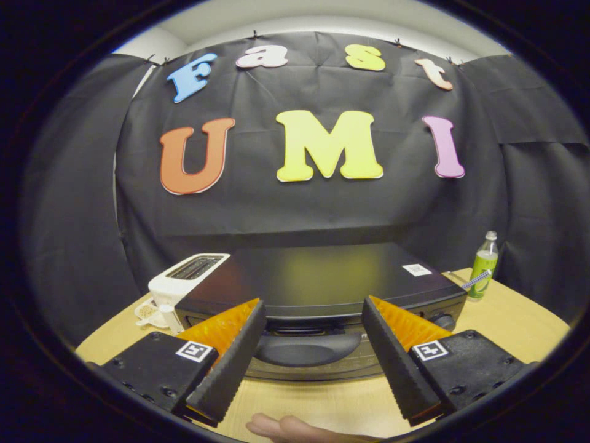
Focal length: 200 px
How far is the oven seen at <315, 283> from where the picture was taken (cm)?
It's about 23.7cm away.
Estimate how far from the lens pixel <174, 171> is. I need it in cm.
Estimated at 62.0cm.
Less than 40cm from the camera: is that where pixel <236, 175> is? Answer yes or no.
no
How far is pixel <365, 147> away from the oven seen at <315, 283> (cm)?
Looks like 56.0cm.
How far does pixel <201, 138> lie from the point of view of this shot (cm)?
It's roughly 61.8cm from the lens.
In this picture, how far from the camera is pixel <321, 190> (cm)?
60.8cm.
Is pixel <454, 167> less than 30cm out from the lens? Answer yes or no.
no
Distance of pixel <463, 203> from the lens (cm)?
Estimated at 55.8cm.
